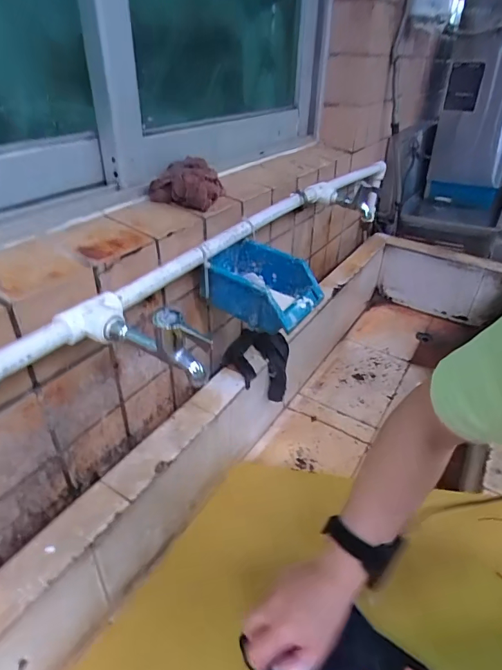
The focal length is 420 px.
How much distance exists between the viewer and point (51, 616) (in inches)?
18.87

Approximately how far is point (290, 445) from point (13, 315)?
60.9 centimetres

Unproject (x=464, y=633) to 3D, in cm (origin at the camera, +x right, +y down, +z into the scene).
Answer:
(21.8, 30.5, 42.9)

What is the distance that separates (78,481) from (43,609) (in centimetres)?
14.8

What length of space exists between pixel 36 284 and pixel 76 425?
18.6cm

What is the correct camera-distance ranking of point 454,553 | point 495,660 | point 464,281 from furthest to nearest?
point 464,281, point 454,553, point 495,660

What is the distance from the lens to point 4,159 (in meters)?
0.503

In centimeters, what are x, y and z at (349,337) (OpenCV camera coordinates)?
(28.8, 0.7, 122.6)

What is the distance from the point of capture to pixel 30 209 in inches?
20.61

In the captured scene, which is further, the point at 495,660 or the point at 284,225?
the point at 284,225

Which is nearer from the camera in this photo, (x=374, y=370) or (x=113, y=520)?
(x=113, y=520)

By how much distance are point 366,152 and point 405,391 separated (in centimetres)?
68.6

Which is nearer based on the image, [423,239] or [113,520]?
[113,520]

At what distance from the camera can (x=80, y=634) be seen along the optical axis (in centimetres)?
53.9

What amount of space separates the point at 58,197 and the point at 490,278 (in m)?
1.130

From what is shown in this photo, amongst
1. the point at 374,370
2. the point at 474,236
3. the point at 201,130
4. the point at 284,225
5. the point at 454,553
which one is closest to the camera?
the point at 454,553

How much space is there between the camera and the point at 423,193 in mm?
1603

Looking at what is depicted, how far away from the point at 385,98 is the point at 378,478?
108.9 cm

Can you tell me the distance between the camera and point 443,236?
1.380 meters

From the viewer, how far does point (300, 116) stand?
40.18 inches

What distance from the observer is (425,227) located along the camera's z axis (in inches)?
54.76

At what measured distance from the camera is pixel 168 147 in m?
0.705

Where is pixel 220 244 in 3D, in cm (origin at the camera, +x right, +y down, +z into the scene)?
(-4.6, -13.6, 63.4)
